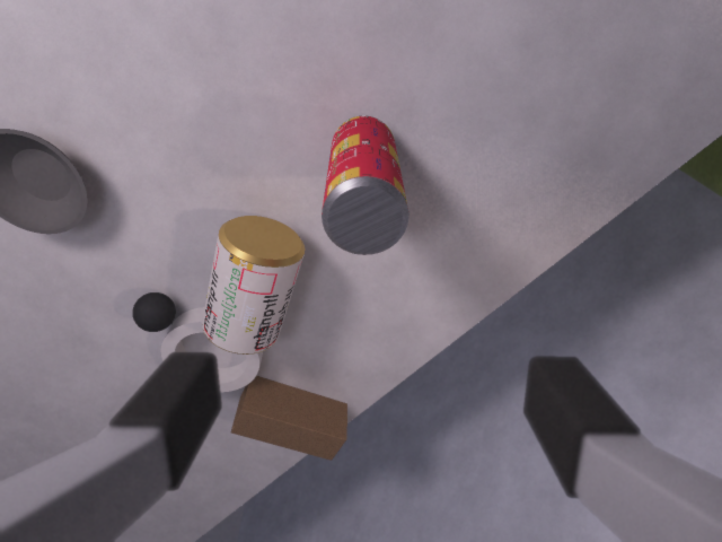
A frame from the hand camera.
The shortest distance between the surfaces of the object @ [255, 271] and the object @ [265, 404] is 10cm.
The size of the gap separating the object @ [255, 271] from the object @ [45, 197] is 11cm.
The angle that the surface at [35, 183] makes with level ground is 0°.
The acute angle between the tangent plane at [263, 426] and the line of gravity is 90°.
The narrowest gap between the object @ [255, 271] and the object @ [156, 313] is 4cm.
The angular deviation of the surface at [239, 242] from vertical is 1°.
